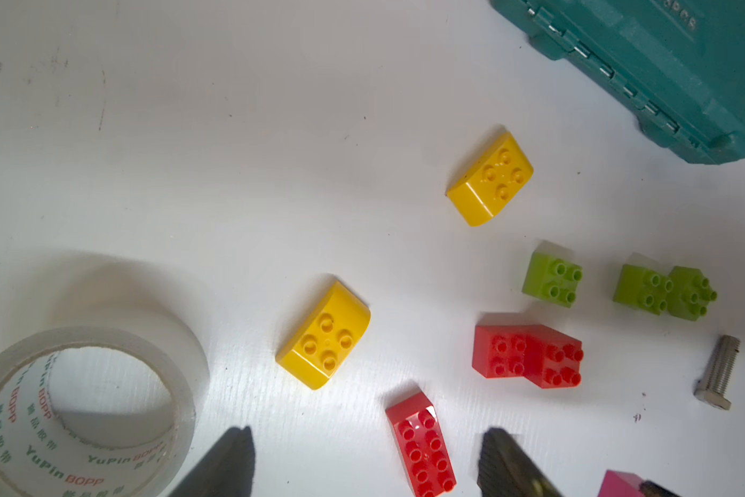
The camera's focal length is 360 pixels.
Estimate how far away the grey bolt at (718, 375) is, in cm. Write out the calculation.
Actual span ~ 6.4 cm
Endpoints: (710, 404), (731, 336)
Span in the image = sqrt((731 - 710)**2 + (404 - 336)**2) = 71 px
Depth = focal length * actual span / span in the image = 360 * 6.4 / 71 = 32.5 cm
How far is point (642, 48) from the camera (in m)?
0.231
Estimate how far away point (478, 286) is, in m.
0.271
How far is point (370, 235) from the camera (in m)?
0.245
